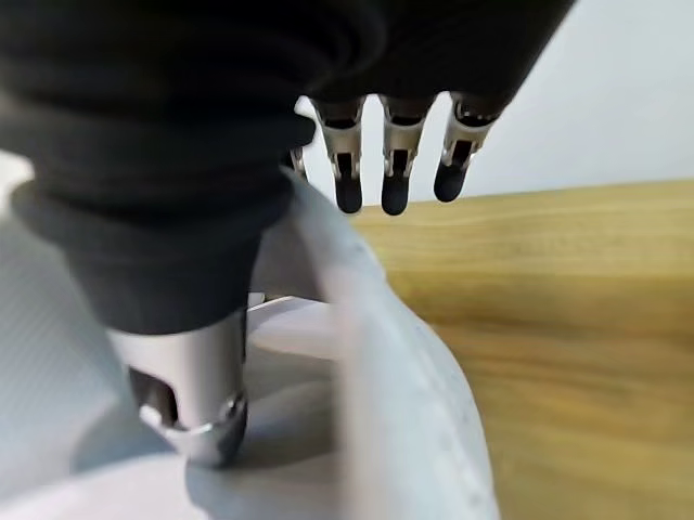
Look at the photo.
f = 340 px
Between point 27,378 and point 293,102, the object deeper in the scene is point 27,378.
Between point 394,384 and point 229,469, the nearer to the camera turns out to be point 394,384.
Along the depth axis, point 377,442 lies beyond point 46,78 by 3.1cm.
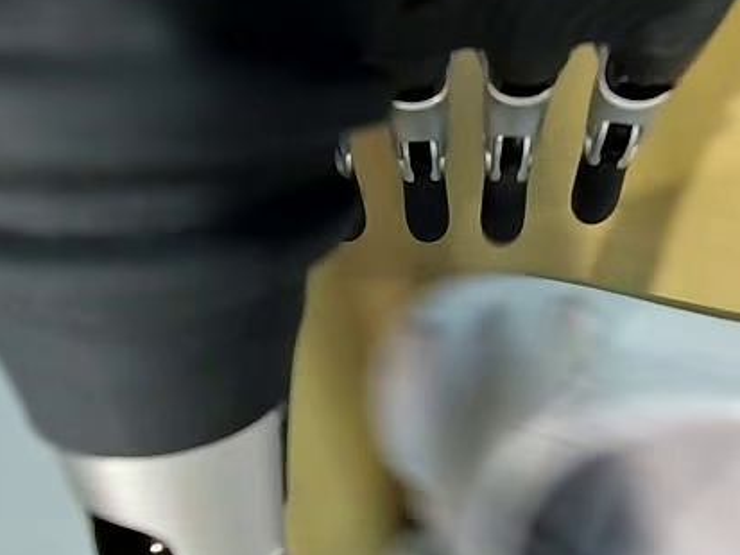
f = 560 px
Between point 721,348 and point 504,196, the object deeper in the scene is point 721,348.
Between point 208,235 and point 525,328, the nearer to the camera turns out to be point 208,235.
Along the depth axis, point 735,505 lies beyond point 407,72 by 10.5cm.
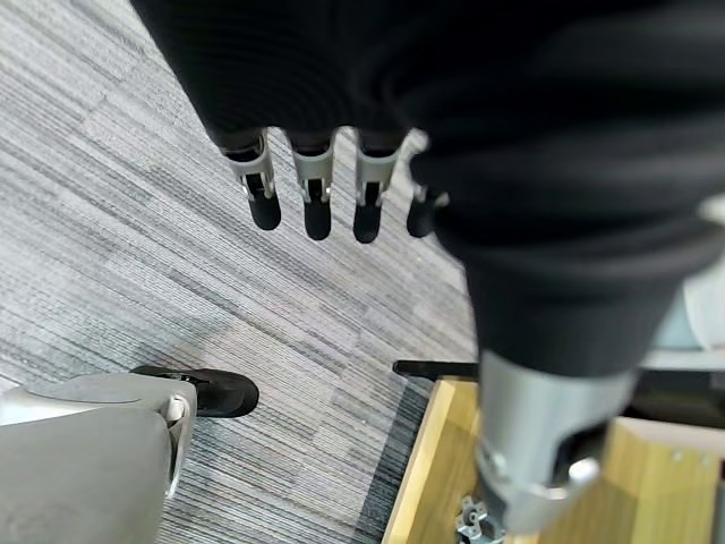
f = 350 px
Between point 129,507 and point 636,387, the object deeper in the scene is point 636,387.
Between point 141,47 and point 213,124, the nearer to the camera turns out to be point 213,124.
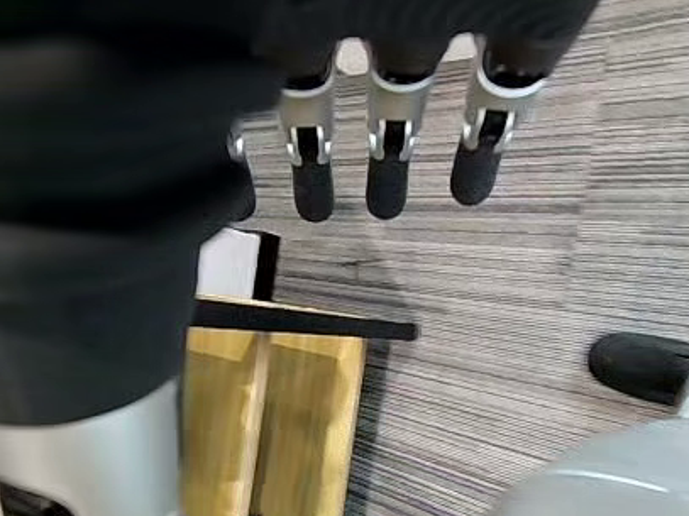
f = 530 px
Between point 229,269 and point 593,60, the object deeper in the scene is point 229,269.
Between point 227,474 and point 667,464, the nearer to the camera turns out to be point 667,464.
